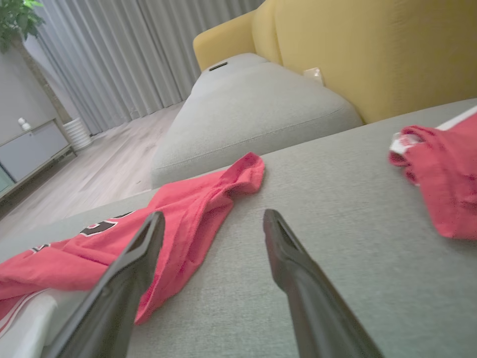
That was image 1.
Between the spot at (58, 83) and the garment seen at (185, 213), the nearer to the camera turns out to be the garment seen at (185, 213).
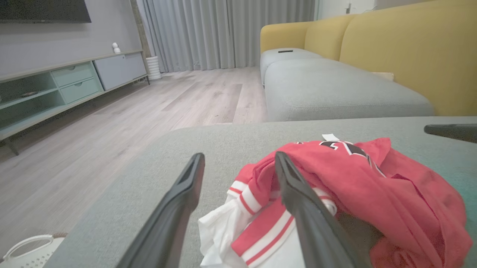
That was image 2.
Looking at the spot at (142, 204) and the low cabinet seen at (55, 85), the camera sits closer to the spot at (142, 204).
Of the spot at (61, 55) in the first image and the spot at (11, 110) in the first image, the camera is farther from the spot at (61, 55) in the first image.
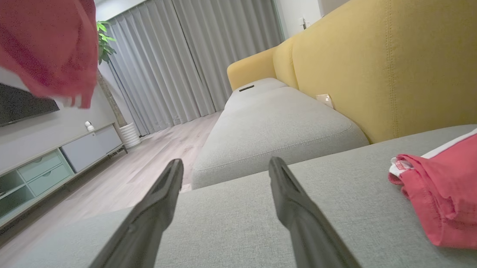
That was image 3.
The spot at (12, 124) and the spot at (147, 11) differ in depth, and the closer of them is the spot at (12, 124).
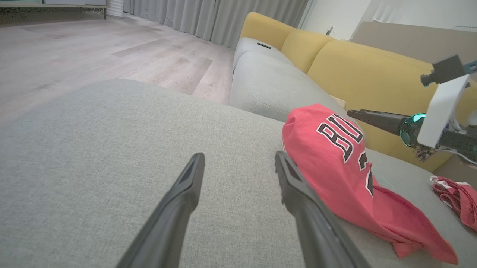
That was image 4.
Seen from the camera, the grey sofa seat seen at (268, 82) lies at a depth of 0.8 m.
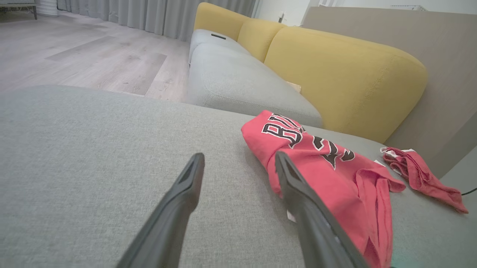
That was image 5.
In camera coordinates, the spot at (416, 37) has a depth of 0.8 m.
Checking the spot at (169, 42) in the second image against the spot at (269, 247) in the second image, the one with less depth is the spot at (269, 247) in the second image.
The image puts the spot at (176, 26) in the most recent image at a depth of 3.1 m.
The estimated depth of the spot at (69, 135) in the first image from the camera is 2.8 m.
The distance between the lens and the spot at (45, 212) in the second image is 0.7 m.
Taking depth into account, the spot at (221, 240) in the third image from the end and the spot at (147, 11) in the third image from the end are 4.1 m apart.
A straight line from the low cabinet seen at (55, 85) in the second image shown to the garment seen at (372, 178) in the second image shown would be 2.1 m long.
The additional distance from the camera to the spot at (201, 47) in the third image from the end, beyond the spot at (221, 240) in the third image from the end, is 3.3 m.
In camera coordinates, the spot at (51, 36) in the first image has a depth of 3.1 m.
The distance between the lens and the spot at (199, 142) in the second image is 0.4 m.
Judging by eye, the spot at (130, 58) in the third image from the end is 3.7 m from the camera.
